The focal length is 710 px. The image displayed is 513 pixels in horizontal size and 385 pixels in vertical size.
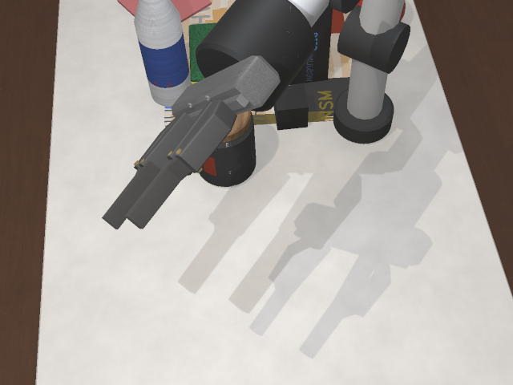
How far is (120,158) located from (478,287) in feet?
1.618

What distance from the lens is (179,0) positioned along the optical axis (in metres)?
1.131

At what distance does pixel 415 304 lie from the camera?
84.0 centimetres

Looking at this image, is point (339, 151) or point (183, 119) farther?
point (339, 151)

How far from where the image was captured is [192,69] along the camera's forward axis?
1.014m

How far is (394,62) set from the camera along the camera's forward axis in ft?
2.817

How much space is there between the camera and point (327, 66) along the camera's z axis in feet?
3.309

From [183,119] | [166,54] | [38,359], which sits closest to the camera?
[183,119]

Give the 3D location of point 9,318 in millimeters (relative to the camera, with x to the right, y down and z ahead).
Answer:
(-607, 308, 1750)

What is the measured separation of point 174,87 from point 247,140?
17.1 centimetres

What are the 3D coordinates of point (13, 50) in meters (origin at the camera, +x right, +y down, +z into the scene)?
(-0.768, -0.447, 2.249)

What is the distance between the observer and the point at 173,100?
39.66 inches

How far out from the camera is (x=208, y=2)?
1.126 m

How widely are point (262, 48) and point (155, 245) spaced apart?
432mm

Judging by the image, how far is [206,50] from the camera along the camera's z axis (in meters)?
0.533

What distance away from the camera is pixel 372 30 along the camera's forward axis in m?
0.824

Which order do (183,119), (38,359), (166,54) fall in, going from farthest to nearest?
(166,54) → (38,359) → (183,119)

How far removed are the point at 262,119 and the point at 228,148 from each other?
15.0cm

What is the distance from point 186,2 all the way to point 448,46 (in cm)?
128.4

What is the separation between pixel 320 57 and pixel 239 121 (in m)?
0.201

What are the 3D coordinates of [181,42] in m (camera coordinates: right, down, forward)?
(-0.099, -0.197, 0.939)

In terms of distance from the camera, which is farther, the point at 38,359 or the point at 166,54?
the point at 166,54
